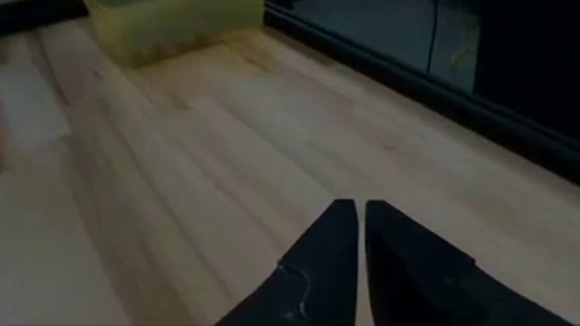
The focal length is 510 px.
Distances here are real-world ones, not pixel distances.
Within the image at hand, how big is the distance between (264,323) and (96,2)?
0.544 metres

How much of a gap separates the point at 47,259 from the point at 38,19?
1.544 ft

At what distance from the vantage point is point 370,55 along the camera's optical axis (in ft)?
1.576

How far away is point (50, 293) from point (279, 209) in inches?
5.52

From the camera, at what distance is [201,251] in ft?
1.012

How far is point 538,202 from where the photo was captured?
315 mm

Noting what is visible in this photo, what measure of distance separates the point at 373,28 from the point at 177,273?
2.670 metres

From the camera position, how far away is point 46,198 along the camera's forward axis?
365 millimetres

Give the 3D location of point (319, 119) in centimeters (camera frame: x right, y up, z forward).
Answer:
(2.5, 3.6, 42.0)

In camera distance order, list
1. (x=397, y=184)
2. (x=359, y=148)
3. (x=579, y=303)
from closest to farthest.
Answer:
(x=579, y=303)
(x=397, y=184)
(x=359, y=148)

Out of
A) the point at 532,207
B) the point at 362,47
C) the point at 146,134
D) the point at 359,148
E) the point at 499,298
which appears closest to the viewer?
the point at 499,298

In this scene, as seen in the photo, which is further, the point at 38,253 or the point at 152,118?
the point at 152,118

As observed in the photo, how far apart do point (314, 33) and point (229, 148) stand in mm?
202

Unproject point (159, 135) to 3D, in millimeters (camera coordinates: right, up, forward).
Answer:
(-107, 23, 421)

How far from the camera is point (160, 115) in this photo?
17.62 inches

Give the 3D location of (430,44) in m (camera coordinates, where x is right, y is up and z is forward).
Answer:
(0.715, 0.602, 2.521)

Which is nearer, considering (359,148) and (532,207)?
(532,207)

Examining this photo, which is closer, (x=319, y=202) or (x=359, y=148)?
(x=319, y=202)

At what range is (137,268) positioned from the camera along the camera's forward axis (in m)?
0.301

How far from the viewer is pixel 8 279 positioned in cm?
30.3

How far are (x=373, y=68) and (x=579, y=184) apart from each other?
0.682ft

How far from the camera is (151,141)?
0.415 meters

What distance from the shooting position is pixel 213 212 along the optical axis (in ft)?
1.100
